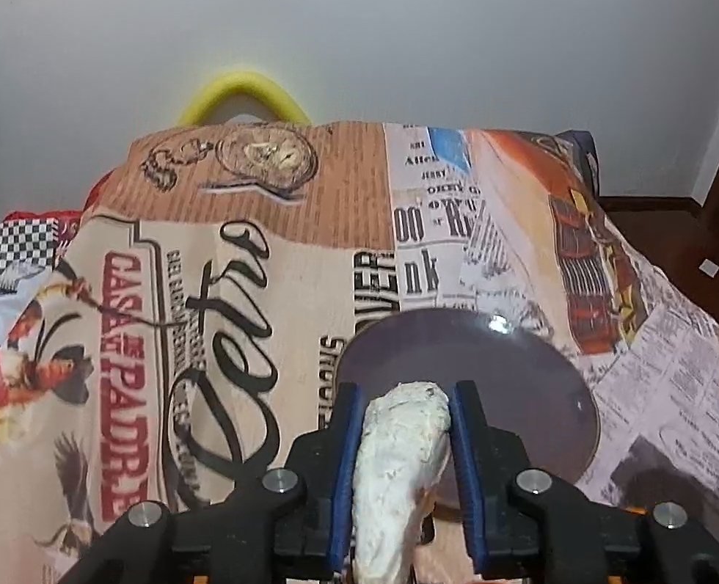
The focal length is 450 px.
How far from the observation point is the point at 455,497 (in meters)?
0.229

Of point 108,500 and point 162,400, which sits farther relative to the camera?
point 162,400

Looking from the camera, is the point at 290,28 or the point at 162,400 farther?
the point at 290,28

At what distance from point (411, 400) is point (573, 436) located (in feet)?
0.742

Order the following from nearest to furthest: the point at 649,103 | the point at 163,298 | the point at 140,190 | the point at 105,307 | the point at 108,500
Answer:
the point at 108,500 → the point at 105,307 → the point at 163,298 → the point at 140,190 → the point at 649,103

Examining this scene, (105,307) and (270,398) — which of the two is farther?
(105,307)

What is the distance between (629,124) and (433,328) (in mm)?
1664

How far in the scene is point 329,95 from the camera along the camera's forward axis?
1.240 metres

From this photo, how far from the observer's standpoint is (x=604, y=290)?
1.396ft

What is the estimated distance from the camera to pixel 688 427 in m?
0.288

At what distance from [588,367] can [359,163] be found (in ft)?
1.208

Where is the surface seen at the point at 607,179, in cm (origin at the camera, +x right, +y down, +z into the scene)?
(104.1, -47.8, 166.0)

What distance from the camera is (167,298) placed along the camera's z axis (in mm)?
373

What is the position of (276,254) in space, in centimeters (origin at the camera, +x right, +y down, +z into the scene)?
(-8.0, -3.6, 43.0)

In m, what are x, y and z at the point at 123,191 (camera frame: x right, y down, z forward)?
(-0.265, -0.108, 0.444)

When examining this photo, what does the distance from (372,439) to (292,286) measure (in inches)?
12.59

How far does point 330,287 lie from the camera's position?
1.364 feet

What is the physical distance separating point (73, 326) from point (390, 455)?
1.056ft

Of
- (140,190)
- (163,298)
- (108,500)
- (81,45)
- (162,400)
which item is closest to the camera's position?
(108,500)

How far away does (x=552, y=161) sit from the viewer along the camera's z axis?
57.9 cm

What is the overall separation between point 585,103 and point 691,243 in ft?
2.848

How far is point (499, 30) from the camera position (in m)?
1.180

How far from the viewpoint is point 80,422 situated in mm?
257
